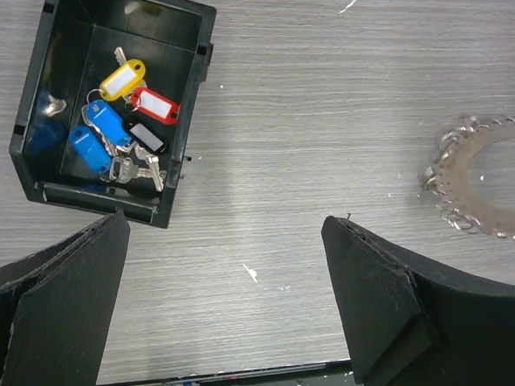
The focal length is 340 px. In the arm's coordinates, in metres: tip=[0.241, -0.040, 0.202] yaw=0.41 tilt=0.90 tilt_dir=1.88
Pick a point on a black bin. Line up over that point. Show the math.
Black bin: pixel (94, 13)
Where the gripper would land: (204, 203)
Offset right in the image: about -0.097 m
Offset up in the image: about 0.164 m
Image right, in the arm's axes = (cos(yaw), sin(yaw)) = (cos(0.41), sin(0.41)) = (0.917, 0.399)
Image up, in the arm's axes = (-sin(yaw), cos(yaw)) = (-0.399, 0.917)
Move = offset right * image right + offset up * image up = -0.097 * (0.917, 0.399) + 0.164 * (-0.399, 0.917) = (-0.154, 0.112) m
New position = tip + move = (0.241, -0.040) + (-0.154, 0.112) = (0.087, 0.072) m
Length of the move = sqrt((-0.154)^2 + 0.112^2) = 0.190 m
Already lined up (within 0.02 m)? 0.190 >= 0.02, so no
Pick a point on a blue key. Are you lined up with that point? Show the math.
Blue key: pixel (83, 140)
Where the gripper would land: (204, 203)
Offset right in the image: about -0.111 m
Offset up in the image: about 0.058 m
Image right, in the arm's axes = (cos(yaw), sin(yaw)) = (cos(0.41), sin(0.41)) = (0.917, 0.399)
Image up, in the arm's axes = (-sin(yaw), cos(yaw)) = (-0.399, 0.917)
Move = offset right * image right + offset up * image up = -0.111 * (0.917, 0.399) + 0.058 * (-0.399, 0.917) = (-0.125, 0.009) m
New position = tip + move = (0.241, -0.040) + (-0.125, 0.009) = (0.116, -0.031) m
Length of the move = sqrt((-0.125)^2 + 0.009^2) = 0.125 m
Lined up (within 0.02 m)? 0.125 >= 0.02, so no
